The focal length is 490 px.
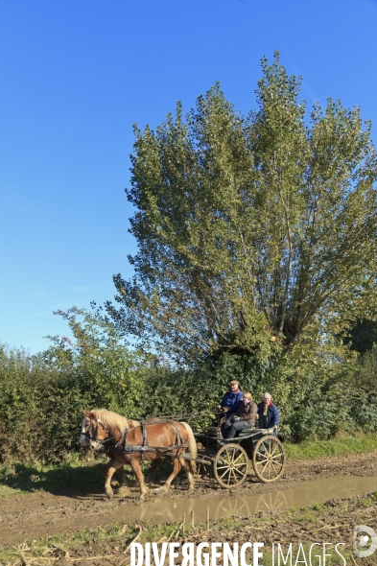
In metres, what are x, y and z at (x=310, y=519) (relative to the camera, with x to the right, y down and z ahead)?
(1.75, 3.39, 7.04)

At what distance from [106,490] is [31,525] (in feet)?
5.35

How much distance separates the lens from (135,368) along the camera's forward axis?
437 inches

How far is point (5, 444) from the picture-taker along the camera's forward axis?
10607 millimetres

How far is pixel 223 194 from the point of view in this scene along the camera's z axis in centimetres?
1301

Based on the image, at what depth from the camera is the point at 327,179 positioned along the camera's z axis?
14096mm

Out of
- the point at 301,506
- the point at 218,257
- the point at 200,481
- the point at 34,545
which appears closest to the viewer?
the point at 34,545

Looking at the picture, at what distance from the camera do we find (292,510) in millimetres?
7780

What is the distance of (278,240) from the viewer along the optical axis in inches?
539

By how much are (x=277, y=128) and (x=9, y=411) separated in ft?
31.7

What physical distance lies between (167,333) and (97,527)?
704cm

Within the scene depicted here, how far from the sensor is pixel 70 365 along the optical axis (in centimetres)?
1101

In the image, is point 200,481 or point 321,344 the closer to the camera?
point 200,481

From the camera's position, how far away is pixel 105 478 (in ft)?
30.6

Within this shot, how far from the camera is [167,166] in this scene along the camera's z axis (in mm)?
14748

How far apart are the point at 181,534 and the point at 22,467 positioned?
520 cm

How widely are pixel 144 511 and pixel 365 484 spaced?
470cm

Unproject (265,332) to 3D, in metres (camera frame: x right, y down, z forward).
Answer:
(2.04, 1.31, 13.02)

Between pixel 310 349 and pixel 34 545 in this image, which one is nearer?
pixel 34 545

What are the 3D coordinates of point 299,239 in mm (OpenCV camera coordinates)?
(3167, -1243, 13974)

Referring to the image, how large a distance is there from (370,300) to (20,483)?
33.6 ft

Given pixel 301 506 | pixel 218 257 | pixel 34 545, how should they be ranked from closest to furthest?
1. pixel 34 545
2. pixel 301 506
3. pixel 218 257

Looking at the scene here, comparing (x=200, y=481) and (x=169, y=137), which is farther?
(x=169, y=137)
